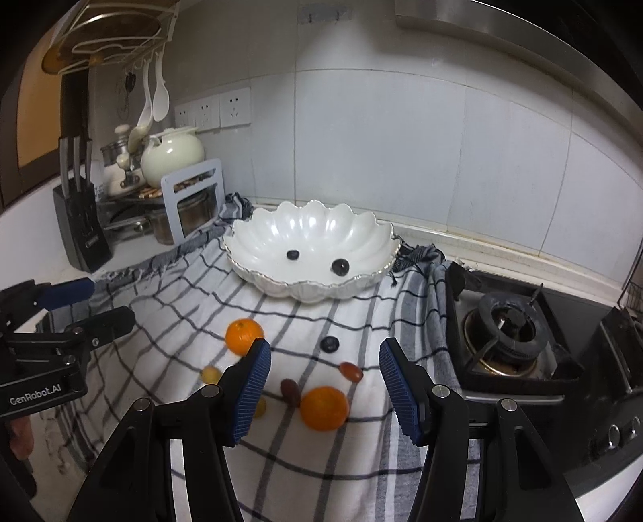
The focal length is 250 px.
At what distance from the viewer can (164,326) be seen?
0.302 m

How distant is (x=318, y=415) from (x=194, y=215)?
19.92 inches

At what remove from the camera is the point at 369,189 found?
1.612ft

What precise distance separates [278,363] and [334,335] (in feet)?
0.265

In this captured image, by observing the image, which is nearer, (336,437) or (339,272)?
(336,437)

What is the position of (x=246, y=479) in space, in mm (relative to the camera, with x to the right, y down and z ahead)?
(-71, 183, 159)

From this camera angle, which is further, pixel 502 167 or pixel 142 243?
pixel 142 243

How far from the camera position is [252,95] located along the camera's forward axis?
0.429 metres

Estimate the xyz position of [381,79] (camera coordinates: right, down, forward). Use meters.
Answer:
(0.108, -0.372, 0.350)

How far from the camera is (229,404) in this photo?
2.71 inches

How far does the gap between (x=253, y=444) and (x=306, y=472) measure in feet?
0.187

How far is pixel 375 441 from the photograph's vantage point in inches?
7.72

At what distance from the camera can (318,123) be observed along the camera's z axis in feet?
1.438

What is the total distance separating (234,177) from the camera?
56.4 cm

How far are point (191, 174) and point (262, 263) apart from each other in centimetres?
25.6

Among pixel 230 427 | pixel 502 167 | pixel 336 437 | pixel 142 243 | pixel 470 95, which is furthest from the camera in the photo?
pixel 142 243

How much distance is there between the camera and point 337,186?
1.665 feet

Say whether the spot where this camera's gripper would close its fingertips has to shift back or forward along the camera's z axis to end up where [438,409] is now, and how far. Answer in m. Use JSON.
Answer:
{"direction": "back", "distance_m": 0.063}

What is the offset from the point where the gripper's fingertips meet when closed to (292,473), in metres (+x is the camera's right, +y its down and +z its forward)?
(-0.030, 0.141, 0.040)

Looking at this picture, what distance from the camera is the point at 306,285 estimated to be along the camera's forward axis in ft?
0.932

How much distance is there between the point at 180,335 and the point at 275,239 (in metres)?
0.261

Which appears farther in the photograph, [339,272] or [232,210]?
[232,210]

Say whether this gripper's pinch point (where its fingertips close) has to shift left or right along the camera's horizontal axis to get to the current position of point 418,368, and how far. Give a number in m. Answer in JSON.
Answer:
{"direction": "right", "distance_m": 0.036}

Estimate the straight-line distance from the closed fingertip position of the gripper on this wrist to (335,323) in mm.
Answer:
202

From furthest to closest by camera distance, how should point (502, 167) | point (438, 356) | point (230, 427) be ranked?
point (502, 167) → point (438, 356) → point (230, 427)

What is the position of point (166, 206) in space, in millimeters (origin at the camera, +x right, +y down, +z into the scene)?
(-313, -136, 403)

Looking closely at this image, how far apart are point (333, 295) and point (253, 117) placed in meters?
0.442
